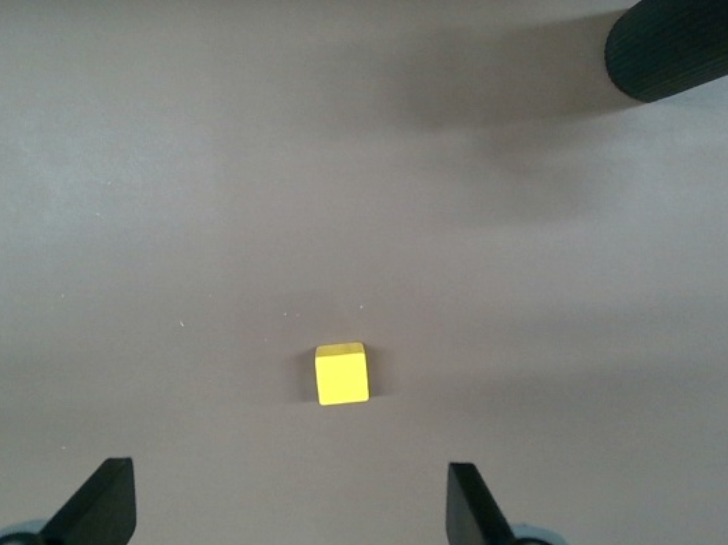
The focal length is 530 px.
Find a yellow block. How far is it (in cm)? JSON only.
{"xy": [341, 362], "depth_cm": 52.0}
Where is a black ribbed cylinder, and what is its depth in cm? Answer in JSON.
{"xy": [699, 30], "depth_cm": 39.9}
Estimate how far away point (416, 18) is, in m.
0.528
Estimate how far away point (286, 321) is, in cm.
56.6
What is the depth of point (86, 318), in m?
0.567
